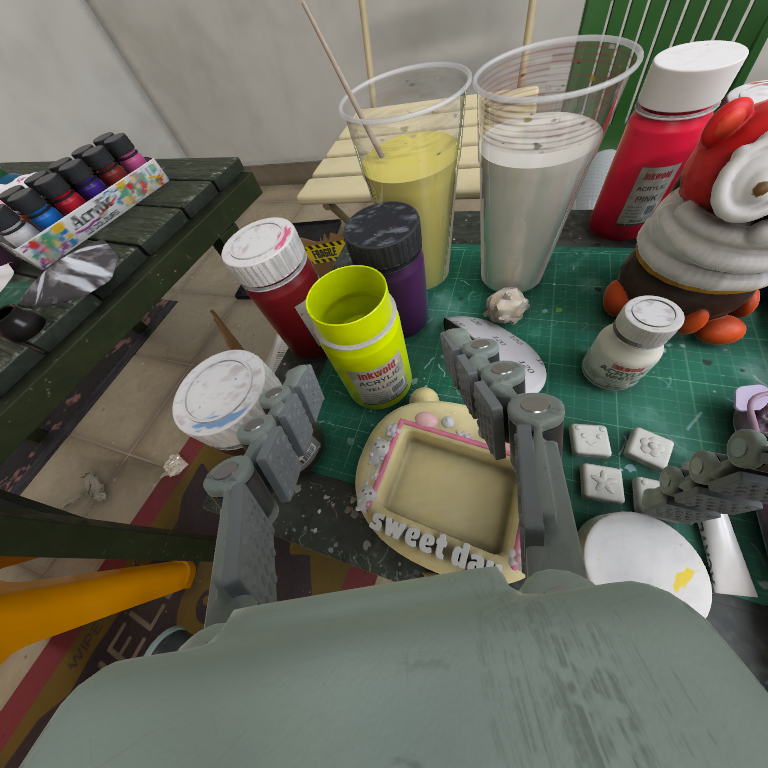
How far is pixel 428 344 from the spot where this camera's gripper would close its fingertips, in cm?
16.8

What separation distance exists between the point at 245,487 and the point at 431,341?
24.5 cm

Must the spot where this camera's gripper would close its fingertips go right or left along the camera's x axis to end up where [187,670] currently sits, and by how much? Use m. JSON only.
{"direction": "left", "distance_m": 0.023}

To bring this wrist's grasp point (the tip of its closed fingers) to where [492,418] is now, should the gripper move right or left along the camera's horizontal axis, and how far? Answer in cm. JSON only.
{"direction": "right", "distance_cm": 3.6}

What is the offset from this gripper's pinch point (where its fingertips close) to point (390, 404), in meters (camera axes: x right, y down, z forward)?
(0.008, 0.020, 0.121)

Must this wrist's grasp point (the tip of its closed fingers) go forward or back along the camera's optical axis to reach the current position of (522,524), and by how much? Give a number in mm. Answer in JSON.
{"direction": "back", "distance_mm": 88}

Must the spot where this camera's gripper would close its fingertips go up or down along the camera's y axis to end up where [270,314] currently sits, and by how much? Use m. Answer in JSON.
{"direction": "up", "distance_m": 0.060}

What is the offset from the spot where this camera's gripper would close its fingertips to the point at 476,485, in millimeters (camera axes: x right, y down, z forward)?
(68, 74, 67)

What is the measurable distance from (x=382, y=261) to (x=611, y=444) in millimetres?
220

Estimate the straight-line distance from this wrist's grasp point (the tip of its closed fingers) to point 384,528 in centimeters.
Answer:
10.5

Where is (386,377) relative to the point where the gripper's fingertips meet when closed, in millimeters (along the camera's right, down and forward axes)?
(4, -4, 86)

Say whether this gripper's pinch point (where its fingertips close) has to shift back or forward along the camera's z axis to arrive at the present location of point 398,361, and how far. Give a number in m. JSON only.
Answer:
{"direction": "forward", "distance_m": 0.084}

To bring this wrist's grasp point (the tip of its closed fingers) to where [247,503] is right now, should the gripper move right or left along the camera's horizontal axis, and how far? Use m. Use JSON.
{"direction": "left", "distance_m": 0.037}

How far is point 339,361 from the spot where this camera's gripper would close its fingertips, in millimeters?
74

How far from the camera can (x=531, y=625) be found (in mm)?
34

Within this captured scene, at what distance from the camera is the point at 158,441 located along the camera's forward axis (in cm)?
84.0

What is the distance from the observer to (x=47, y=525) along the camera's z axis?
33.9 cm

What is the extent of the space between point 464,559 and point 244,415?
0.493ft

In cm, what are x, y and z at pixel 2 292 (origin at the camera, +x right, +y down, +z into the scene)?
(-45.9, -11.0, 36.7)

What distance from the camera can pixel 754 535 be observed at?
7.31 inches
